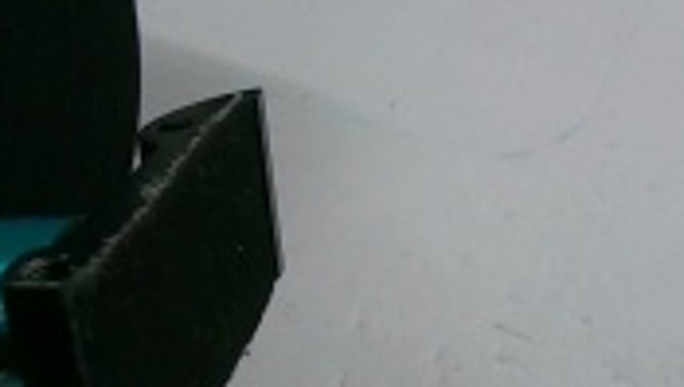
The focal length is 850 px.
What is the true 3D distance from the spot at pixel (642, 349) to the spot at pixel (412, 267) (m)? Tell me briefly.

Somewhere around 0.078m.

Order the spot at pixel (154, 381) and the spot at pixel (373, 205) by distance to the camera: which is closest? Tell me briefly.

The spot at pixel (154, 381) is closer.

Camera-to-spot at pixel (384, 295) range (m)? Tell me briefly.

Approximately 0.275m.

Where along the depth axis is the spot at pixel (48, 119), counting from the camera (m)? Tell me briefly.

I'd estimate 0.232m.

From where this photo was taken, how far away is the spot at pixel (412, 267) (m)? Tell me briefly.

Depth: 0.279m.

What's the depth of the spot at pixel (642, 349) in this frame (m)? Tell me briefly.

Around 0.238m.

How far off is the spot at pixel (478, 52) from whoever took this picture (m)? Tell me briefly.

0.343m from the camera.

